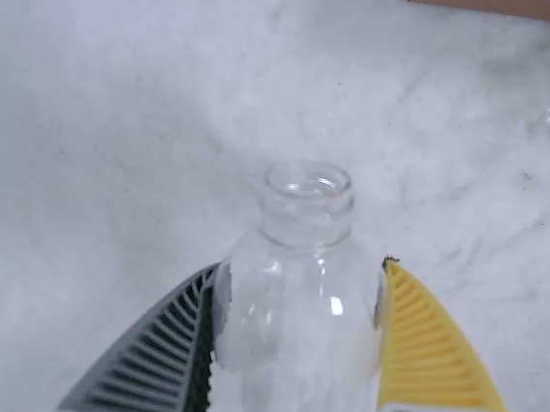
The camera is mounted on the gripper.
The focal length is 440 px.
Depth to the point at 312,74, please. In centimeters, please. Return JSON.
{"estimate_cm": 16.6}
What's the distance to the point at 9,408 from the camera position? In centimeters, please. Return JSON.
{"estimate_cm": 16.5}
Less than 36 centimetres from the camera: is that where the point at 273,122 is? Return JSON.
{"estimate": true}
Distance of the point at 396,170 from the lens? In centimeters, please. Return JSON.
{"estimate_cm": 17.0}
Give the depth of the point at 507,242 relative to the camera. In centimeters, please. Return JSON.
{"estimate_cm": 17.5}
Work out how far the point at 127,261 is from the camera's viewpoint. In centimeters, please. Return JSON.
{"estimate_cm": 16.5}
what is distance of the point at 236,145 to the camera
In centimeters, please. Return JSON.
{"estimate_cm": 16.5}
